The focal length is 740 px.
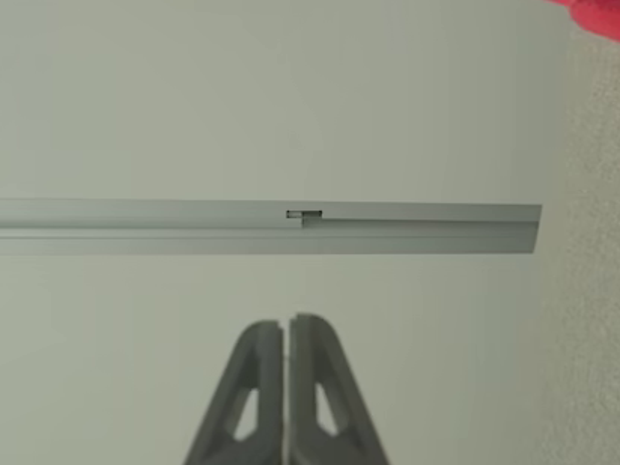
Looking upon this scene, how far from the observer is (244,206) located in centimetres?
72.7

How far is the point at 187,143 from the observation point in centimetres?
70.2

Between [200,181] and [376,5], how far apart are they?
228 mm

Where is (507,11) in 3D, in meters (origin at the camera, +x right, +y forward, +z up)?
(0.172, 0.671, 0.194)

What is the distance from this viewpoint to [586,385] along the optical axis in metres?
0.33

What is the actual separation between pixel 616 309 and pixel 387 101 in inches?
16.55

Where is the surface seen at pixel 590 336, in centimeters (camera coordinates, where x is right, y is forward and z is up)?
(12.3, 33.3, -4.6)

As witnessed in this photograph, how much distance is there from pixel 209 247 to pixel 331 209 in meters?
0.13

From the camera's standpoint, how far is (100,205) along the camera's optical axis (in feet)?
2.36

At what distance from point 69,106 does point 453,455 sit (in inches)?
22.08

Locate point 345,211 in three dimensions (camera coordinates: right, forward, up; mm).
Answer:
(33, 733, 21)

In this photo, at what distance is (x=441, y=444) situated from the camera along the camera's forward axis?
33.11 inches

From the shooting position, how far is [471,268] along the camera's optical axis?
769 mm

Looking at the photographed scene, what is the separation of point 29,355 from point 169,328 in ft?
0.51

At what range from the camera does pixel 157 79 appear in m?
0.68

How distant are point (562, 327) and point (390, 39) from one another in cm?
37.7

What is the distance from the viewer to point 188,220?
729mm

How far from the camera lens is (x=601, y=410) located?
314 mm

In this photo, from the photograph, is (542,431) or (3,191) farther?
(3,191)
